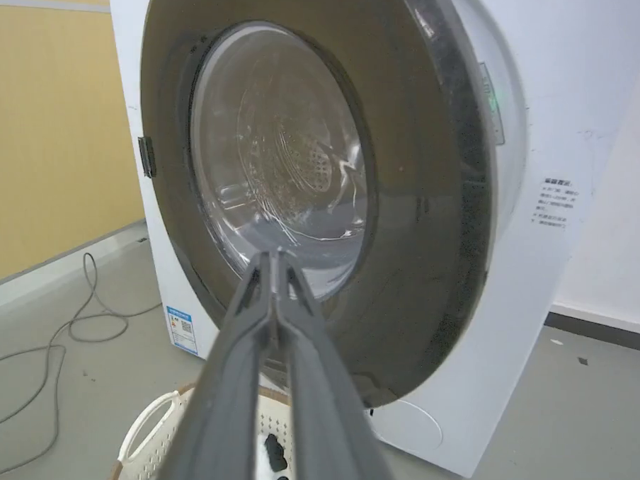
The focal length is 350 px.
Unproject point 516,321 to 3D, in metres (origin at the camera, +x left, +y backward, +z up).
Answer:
(-0.219, -0.423, -0.092)

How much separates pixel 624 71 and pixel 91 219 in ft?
4.077

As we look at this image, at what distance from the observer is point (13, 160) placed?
0.810 meters

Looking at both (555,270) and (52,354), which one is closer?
(555,270)

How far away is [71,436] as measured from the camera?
22.24 inches

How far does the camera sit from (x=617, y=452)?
639mm

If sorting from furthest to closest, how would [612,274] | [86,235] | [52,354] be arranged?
[86,235]
[612,274]
[52,354]

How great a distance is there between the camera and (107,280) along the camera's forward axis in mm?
1017

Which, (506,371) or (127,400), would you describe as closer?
(506,371)

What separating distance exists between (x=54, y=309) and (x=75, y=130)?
52.7cm

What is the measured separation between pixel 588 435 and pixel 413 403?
38.3 cm

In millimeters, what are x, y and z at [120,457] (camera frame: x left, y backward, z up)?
(250, -400, -277)

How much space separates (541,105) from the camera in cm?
33.4

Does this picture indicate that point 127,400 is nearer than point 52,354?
Yes

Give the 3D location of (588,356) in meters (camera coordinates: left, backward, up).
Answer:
(-0.596, -0.846, -0.261)

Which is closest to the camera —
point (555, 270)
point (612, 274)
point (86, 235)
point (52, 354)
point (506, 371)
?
point (555, 270)

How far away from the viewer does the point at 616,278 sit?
83.1 cm

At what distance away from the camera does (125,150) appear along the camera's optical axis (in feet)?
3.630

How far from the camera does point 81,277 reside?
1023mm

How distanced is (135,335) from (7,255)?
45.8 centimetres

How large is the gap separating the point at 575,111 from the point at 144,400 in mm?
785

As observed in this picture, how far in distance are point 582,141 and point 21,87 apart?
1139 mm

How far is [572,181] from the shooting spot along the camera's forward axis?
34.8 centimetres
